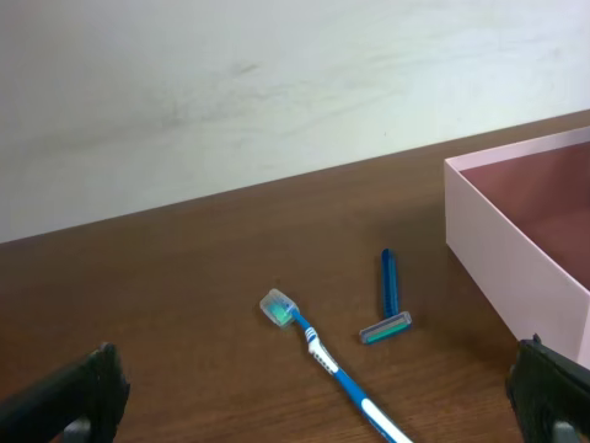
[request] Moving left or right — which one takes the gripper away from the blue toothbrush @ (279, 308)?
[reply] right
[request] If we drive the gripper forward 490 millimeters, do the fingertips go past the point where they'd be even with the blue toothbrush @ (279, 308)? Yes or no?
[reply] Yes.
